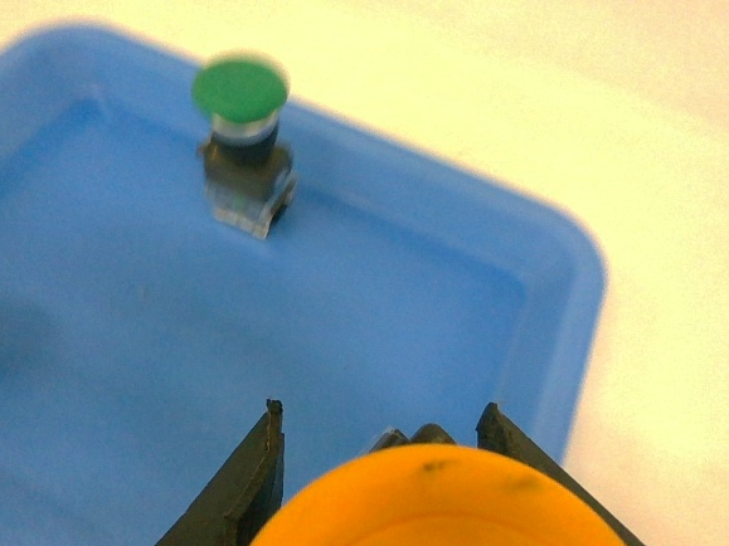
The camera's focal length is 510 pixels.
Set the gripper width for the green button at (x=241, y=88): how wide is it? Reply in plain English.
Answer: Best guess: 0.037 m.
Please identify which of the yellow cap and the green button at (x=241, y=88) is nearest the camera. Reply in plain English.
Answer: Going with the yellow cap.
